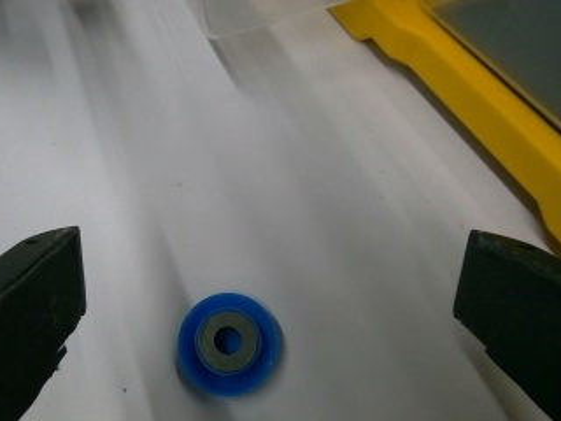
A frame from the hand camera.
estimated depth of the blue disc	4.3 in
the blue disc real width	1.2 in
3D distance between the blue disc at (225, 376) and the yellow organiser at (554, 171)	4.8 in
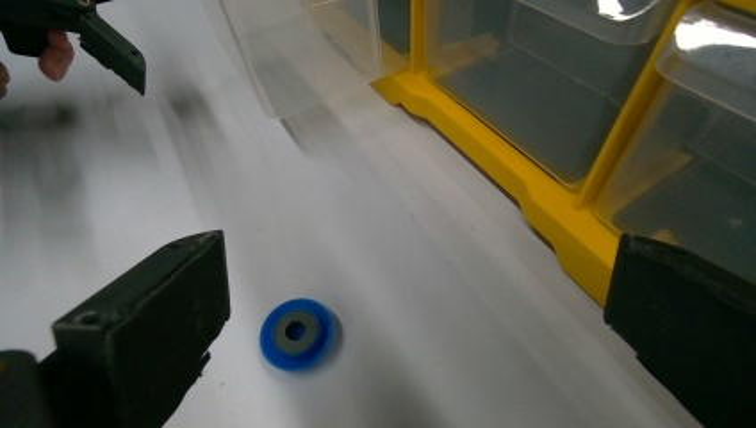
estimated depth of the blue disc	6.2 in
